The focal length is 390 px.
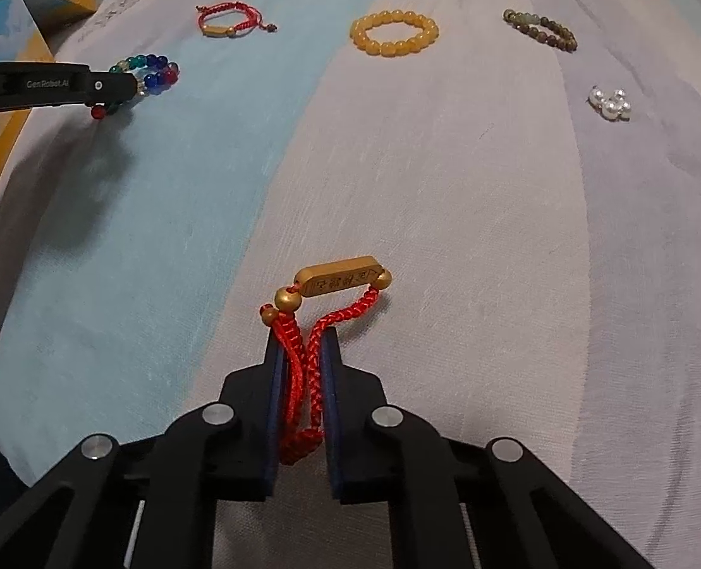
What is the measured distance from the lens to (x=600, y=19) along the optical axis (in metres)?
0.256

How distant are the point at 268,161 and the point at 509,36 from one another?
0.206 m

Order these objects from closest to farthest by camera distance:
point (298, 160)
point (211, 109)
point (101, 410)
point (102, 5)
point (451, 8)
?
point (101, 410) < point (298, 160) < point (211, 109) < point (451, 8) < point (102, 5)

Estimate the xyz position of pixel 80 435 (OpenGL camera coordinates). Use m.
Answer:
(-0.114, -0.070, -0.131)

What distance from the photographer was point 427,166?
0.175 meters

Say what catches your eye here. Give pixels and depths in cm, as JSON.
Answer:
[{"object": "bed", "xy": [486, 223], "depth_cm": 15.9}]

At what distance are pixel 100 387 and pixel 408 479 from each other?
0.460ft

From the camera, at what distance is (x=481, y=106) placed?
19.2cm

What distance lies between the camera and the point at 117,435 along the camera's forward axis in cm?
13.0

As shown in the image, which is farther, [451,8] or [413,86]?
[451,8]

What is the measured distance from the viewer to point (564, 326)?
0.137 meters

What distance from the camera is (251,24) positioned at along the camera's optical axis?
253 mm

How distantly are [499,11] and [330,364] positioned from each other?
325 millimetres

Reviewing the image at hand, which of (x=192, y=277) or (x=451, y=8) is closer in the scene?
(x=192, y=277)

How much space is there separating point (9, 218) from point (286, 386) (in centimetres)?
24.3

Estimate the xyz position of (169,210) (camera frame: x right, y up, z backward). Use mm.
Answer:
(-90, 36, -177)

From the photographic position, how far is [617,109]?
18.2 centimetres

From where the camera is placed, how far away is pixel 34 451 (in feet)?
0.432
